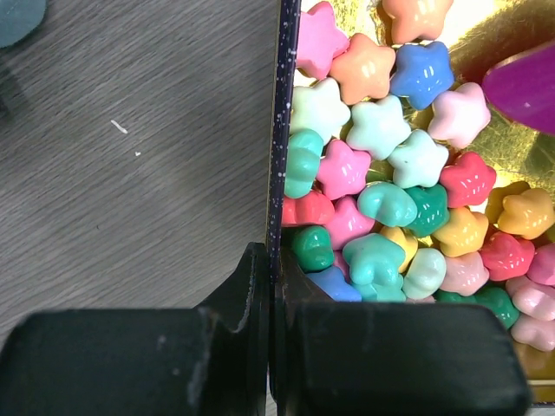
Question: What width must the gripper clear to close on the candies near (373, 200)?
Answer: 18 mm wide.

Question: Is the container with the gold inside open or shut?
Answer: Open

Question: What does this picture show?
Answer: A dark gripper at the edge of a gold-lined container filled with colourful, glossy star-shaped pieces, on a grey surface.

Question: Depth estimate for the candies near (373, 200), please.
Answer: Depth: 151 mm.

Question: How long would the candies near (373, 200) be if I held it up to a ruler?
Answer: About 26 mm, I think.

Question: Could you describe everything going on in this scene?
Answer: A dark gripper at the bottom of the view is lined up with the dark, speckled edge of a container with a shiny gold interior. Inside are many glossy star-shaped pieces in pink, orange, blue, green, red, yellow and pale mint, with a smooth purple object at the right. To the left is a grey, streaky surface with a few small white specks and part of a grey-blue object in the top corner.

